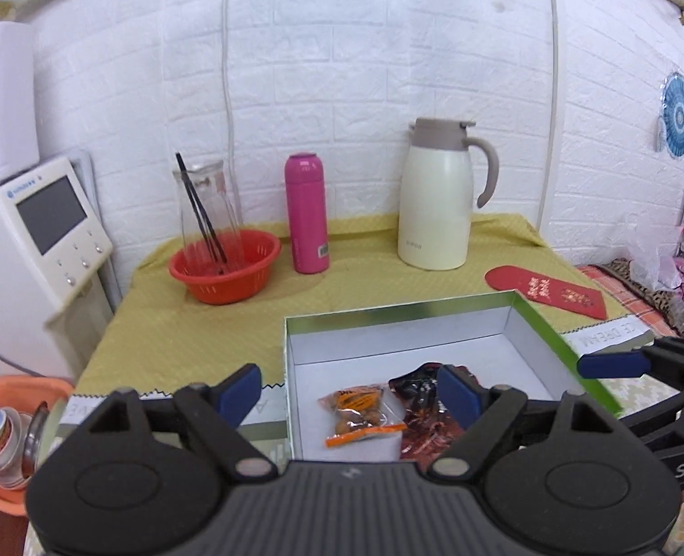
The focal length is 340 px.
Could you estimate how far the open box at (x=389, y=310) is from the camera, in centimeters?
Roughly 35.5 cm.
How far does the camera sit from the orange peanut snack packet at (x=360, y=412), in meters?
0.268 m.
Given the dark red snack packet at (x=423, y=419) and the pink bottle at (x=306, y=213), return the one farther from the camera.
the pink bottle
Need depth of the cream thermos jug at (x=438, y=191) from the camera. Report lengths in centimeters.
Close to 51.3 cm.
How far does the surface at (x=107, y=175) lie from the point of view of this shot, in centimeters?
Somewhere near 50.3 cm.
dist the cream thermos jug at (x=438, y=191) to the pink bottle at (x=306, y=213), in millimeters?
Roughly 215 mm in a straight line.
